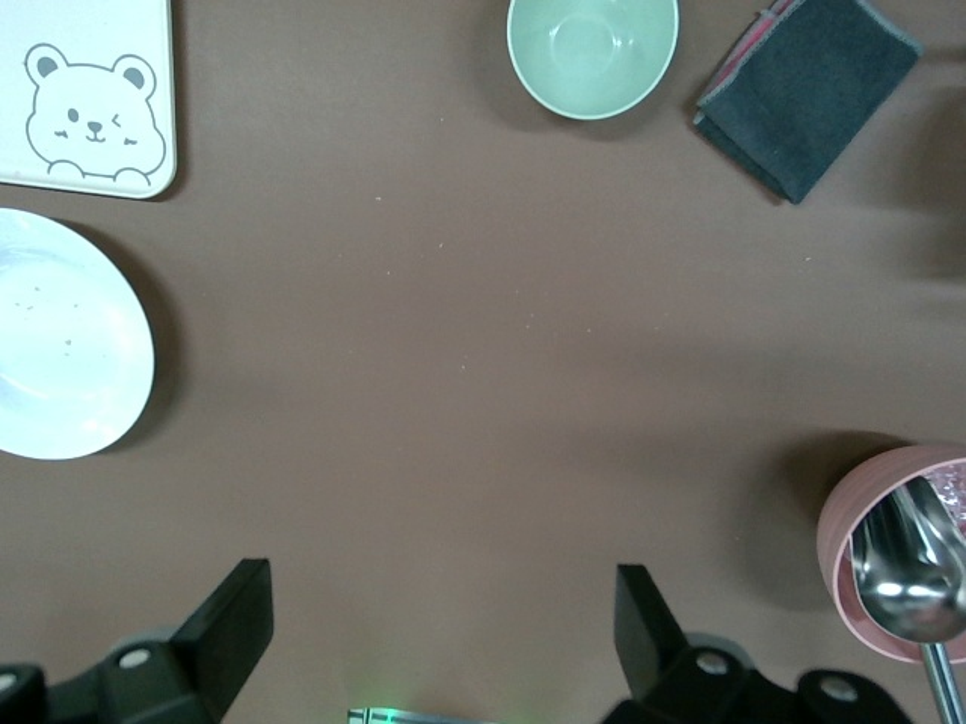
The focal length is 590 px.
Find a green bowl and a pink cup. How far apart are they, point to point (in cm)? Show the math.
Green bowl: pixel (589, 56), depth ≈ 45.2 cm
Pink cup: pixel (886, 471), depth ≈ 47.7 cm
Gap in the image plane ≈ 41.3 cm
Depth gap = 47.7 - 45.2 = 2.5 cm
Distance = √(gap in the image plane² + depth gap²) = √(41.3² + 2.5²) = 41.4 cm
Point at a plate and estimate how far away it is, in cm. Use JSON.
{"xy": [76, 332], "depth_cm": 53.1}
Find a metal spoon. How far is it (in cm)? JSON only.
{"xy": [907, 543], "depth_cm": 50.7}
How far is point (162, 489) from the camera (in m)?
0.58
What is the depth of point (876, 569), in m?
0.51
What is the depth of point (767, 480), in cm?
55.9
